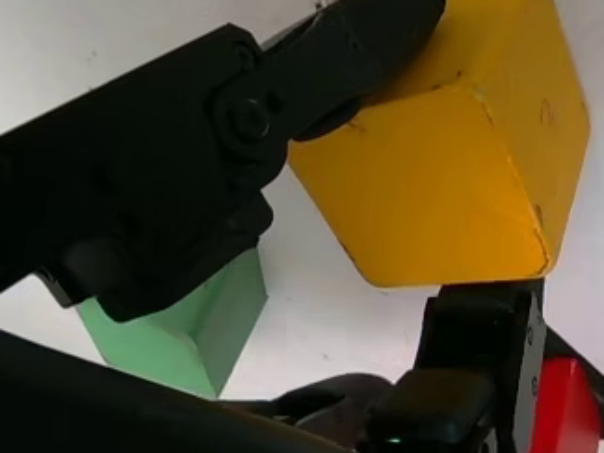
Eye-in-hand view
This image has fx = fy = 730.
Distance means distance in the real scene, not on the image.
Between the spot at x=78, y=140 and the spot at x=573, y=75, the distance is 0.120 m.
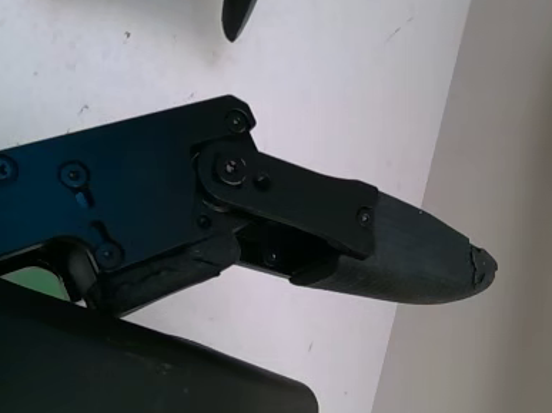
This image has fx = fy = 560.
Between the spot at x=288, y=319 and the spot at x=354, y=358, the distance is 0.156 m.
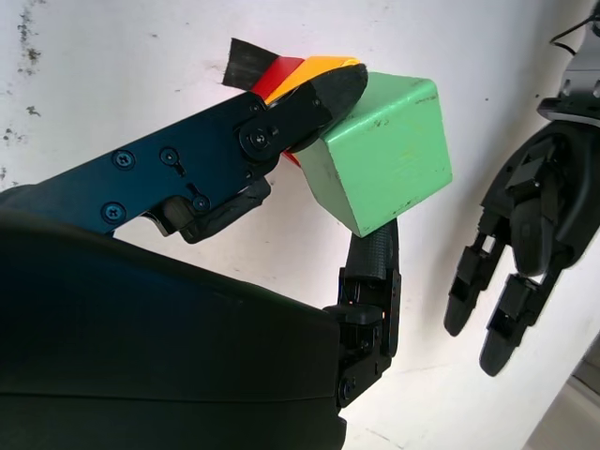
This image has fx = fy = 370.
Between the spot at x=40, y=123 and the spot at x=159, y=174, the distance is 0.195 m.
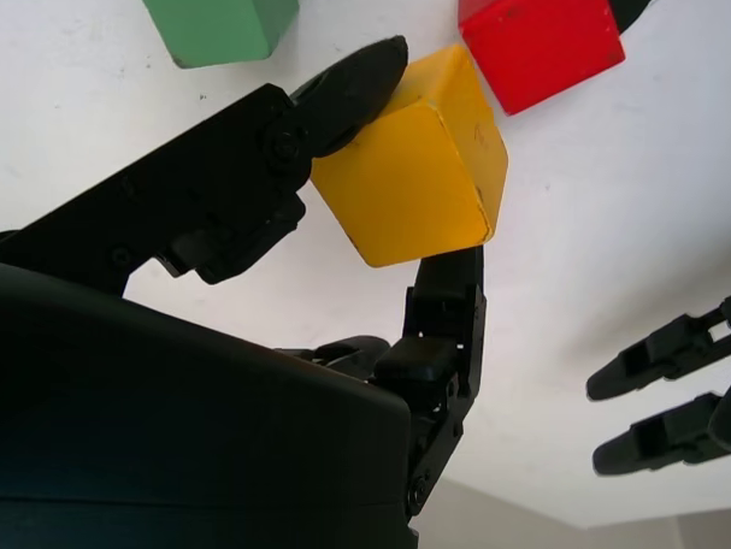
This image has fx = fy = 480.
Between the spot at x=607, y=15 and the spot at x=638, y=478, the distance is 0.654 m.
